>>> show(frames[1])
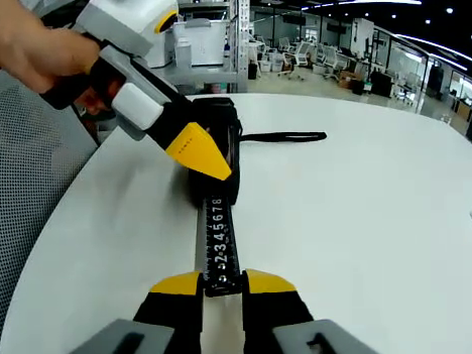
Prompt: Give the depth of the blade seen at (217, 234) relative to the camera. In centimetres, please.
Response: Roughly 14.5 cm

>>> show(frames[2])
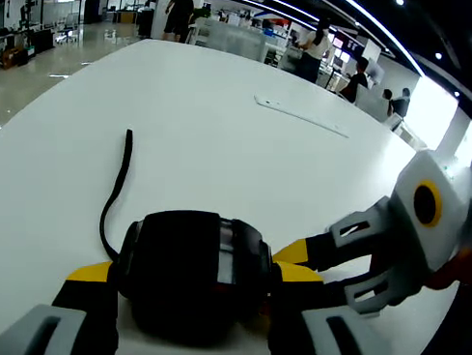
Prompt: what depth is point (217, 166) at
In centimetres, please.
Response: Roughly 25.3 cm

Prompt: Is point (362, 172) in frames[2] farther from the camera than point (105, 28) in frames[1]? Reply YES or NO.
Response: YES

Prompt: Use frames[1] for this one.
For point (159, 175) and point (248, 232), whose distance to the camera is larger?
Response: Point (159, 175)

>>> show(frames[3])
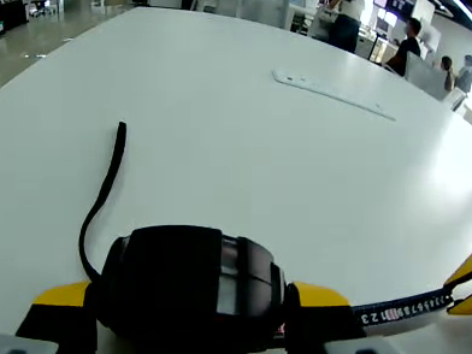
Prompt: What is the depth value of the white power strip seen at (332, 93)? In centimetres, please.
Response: Roughly 47.1 cm

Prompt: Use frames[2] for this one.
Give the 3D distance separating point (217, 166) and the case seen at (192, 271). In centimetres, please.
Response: Roughly 18.9 cm

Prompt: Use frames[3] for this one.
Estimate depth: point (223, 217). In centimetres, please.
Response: Roughly 20.3 cm

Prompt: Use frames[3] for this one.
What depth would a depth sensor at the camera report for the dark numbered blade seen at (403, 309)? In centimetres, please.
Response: Roughly 16.2 cm

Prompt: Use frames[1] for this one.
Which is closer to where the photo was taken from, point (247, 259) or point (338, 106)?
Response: Point (247, 259)

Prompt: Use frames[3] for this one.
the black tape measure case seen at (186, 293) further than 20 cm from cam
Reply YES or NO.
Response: NO

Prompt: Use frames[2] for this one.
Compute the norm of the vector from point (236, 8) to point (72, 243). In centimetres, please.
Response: Roughly 719.1 cm

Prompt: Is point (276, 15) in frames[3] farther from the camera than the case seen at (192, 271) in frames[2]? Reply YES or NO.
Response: YES

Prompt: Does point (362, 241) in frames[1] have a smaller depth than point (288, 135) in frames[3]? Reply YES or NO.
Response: YES

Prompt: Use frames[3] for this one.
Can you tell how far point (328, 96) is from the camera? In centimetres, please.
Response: Roughly 45.2 cm

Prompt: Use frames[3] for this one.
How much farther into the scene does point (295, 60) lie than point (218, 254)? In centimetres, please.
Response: Roughly 48.7 cm

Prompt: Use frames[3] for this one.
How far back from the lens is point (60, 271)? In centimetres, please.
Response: Roughly 13.4 cm

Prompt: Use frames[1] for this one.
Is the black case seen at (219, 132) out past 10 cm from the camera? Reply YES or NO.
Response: YES

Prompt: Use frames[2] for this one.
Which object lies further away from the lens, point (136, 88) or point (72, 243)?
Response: Point (136, 88)

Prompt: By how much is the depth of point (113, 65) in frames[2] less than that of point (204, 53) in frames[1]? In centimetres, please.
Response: 57.1 cm

